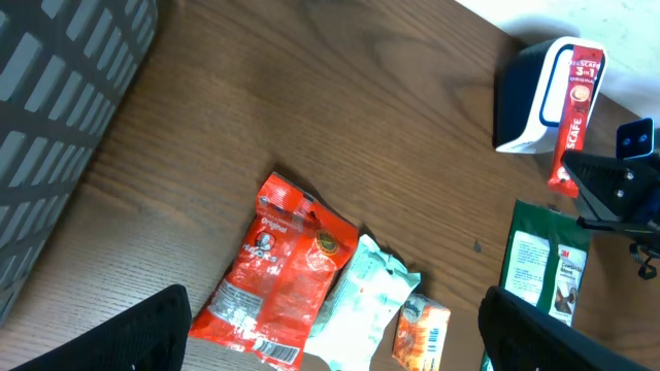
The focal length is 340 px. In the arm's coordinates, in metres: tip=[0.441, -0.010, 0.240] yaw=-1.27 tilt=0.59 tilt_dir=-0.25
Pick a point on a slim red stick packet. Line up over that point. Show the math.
Slim red stick packet: pixel (588, 57)
Spot straight below the gripper: (250, 231)
Gap right in the picture ~ 0.336 m
Gap up in the picture ~ 0.184 m
Picture right, in the arm's axes = (cos(yaw), sin(yaw)) = (cos(-1.27), sin(-1.27)) = (0.296, -0.955)
Picture up, in the arm's axes = (-sin(yaw), cos(yaw)) = (0.955, 0.296)
Move = gap right * picture right + gap up * picture up = 0.336 * (0.296, -0.955) + 0.184 * (0.955, 0.296) = (0.275, -0.266) m
Target = tip + move = (0.441, -0.010) + (0.275, -0.266) = (0.716, -0.276) m
Distance to move = sqrt(0.275**2 + (-0.266)**2) = 0.383 m
Lined up before moving (within 0.02 m)? 0.383 >= 0.02, so no
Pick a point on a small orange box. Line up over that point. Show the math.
Small orange box: pixel (425, 314)
Spot straight below the gripper: (250, 231)
Gap right in the picture ~ 0.171 m
Gap up in the picture ~ -0.084 m
Picture right, in the arm's axes = (cos(yaw), sin(yaw)) = (cos(-1.27), sin(-1.27)) = (0.296, -0.955)
Picture up, in the arm's axes = (-sin(yaw), cos(yaw)) = (0.955, 0.296)
Move = gap right * picture right + gap up * picture up = 0.171 * (0.296, -0.955) + (-0.084) * (0.955, 0.296) = (-0.030, -0.188) m
Target = tip + move = (0.441, -0.010) + (-0.030, -0.188) = (0.411, -0.198) m
Distance to move = sqrt((-0.030)**2 + (-0.188)**2) = 0.190 m
Lined up before moving (within 0.02 m)? 0.190 >= 0.02, so no
